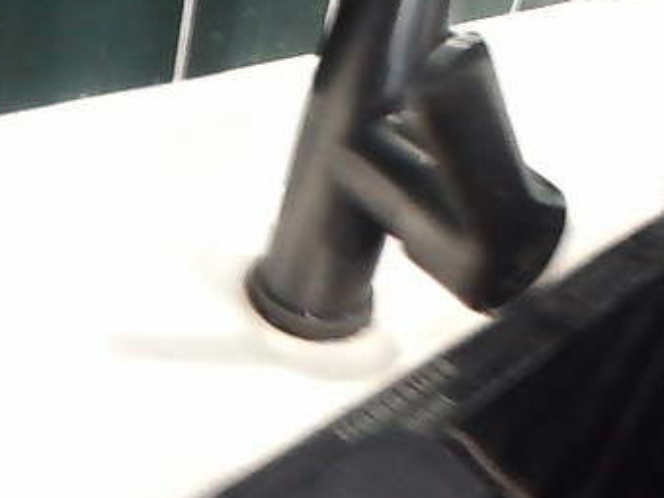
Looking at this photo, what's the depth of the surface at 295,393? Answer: I'd estimate 291 mm.
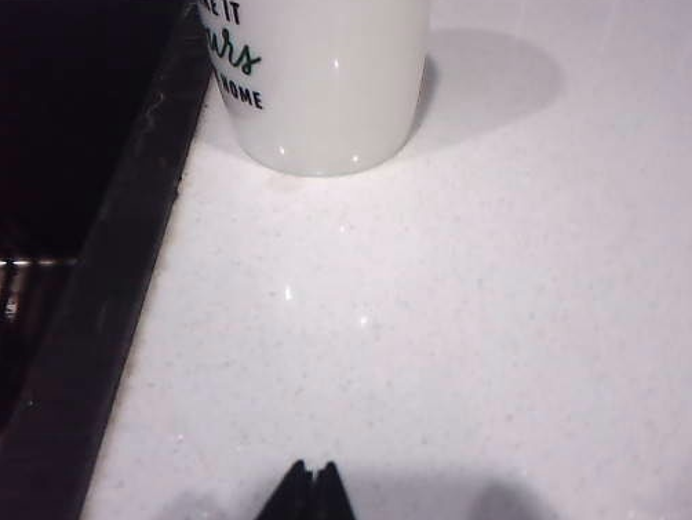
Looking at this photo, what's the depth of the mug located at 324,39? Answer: I'd estimate 206 mm.
